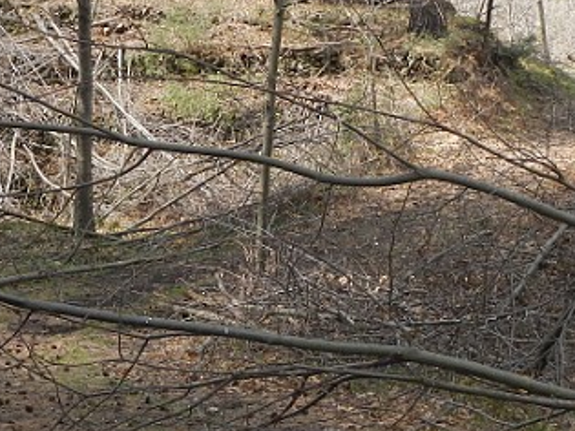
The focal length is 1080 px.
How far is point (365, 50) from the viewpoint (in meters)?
16.7

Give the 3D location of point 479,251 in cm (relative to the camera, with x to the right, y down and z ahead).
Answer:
(142, 25, 825)

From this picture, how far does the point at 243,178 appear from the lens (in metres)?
13.1

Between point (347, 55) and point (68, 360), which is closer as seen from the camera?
point (68, 360)

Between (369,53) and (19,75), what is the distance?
5034 millimetres

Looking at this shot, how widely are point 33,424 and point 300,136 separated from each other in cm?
591

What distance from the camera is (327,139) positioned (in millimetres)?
12539

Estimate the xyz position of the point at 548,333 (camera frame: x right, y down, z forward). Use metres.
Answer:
(1.43, 0.63, 6.15)

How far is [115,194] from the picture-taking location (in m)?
13.9

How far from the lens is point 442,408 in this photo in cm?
812

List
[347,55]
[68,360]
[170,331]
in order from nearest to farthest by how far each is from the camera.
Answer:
1. [170,331]
2. [68,360]
3. [347,55]

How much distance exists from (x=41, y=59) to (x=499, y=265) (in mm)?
9442

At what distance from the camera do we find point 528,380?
367 cm

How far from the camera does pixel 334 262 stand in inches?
334

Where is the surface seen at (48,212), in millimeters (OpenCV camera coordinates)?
(-2850, -43, 12833)

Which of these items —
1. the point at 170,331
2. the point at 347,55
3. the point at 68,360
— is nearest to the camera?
the point at 170,331

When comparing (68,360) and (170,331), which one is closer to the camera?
(170,331)

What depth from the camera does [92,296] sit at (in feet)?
19.2

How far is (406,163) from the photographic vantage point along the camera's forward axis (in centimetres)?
387

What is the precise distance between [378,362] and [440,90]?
48.4ft

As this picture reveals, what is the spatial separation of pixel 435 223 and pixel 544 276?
38.9 inches

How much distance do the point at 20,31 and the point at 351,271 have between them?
10621 millimetres
